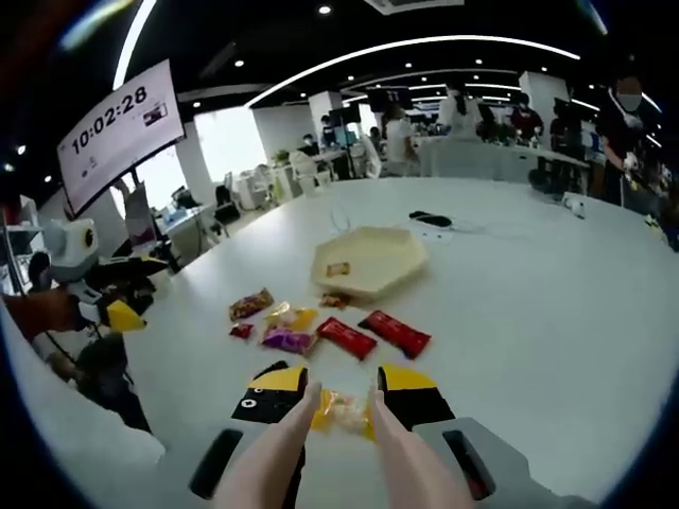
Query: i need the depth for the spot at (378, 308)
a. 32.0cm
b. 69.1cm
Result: a
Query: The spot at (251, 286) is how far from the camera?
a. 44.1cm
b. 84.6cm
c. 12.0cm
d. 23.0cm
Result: a
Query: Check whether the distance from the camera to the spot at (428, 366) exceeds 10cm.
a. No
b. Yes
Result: b
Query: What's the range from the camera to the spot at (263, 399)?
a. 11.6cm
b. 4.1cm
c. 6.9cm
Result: c
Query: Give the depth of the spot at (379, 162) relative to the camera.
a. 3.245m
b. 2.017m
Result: b
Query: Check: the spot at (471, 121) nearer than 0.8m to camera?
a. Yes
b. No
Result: b
